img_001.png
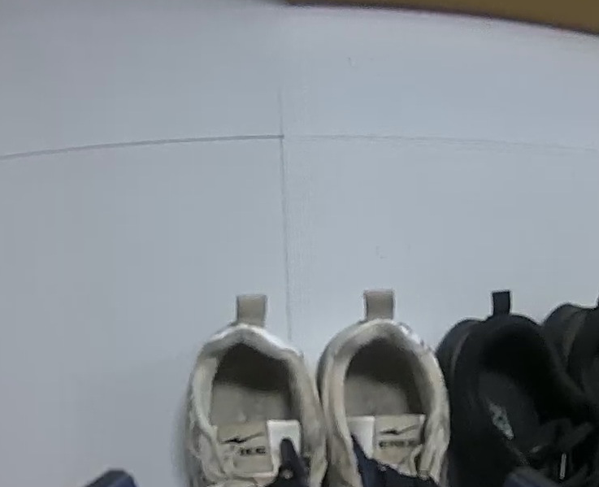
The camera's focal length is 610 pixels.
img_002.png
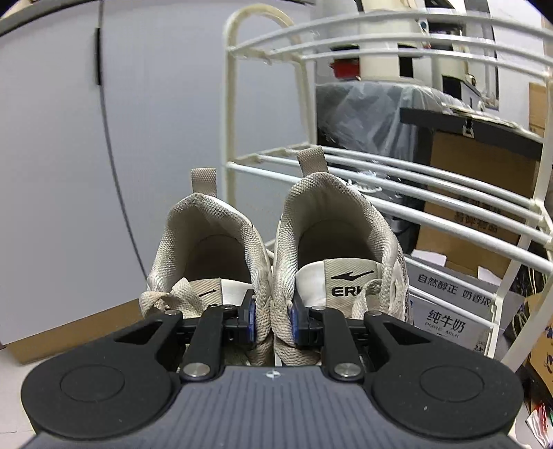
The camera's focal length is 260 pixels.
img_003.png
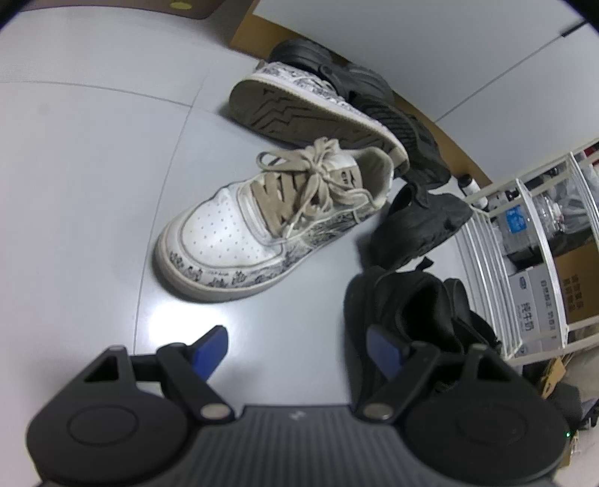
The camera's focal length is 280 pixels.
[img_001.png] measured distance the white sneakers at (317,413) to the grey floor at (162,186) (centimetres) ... 30.0
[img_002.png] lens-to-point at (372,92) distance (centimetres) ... 58.4
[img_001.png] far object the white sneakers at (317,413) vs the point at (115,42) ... point at (115,42)
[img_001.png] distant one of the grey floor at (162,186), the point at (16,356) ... grey floor at (162,186)
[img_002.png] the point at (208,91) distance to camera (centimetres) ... 43.6
